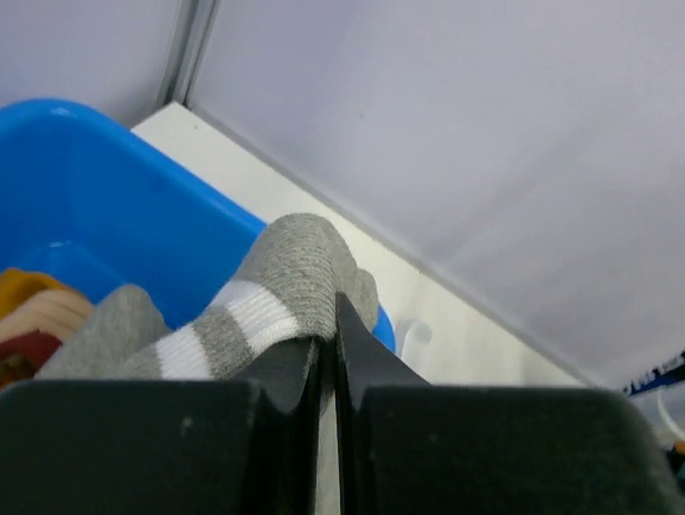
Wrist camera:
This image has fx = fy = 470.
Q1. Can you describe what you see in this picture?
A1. My dark gripper is pinching a grey knitted item with white stripes, next to a blue plastic bin with more fabric items in it, on a white surface against a pale wall.

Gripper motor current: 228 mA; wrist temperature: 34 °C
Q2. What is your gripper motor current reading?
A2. My gripper motor current is 228 mA.

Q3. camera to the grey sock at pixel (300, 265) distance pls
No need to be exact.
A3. 12cm

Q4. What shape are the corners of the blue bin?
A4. Rounded

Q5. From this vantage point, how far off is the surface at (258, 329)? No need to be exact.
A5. 10cm

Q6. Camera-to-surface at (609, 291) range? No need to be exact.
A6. 55cm

